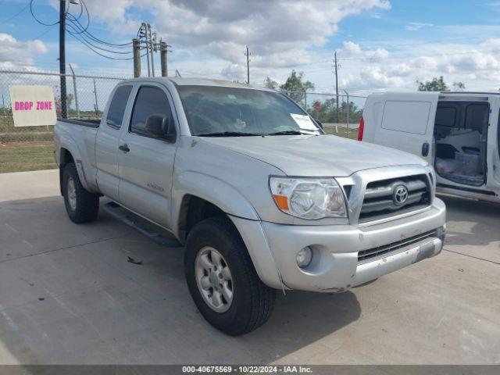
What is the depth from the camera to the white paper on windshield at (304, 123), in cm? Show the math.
Edge pixels: (290, 113), (318, 129)
True span parallel to the image plane ≈ 35.0 cm
Span in pixels = √((318 - 290)² + (129 - 113)²) = 32 px
Focal length ≈ 430 px
Depth = focal length × true span / span in pixels = 430 × 35.0 / 32 = 470.3 cm
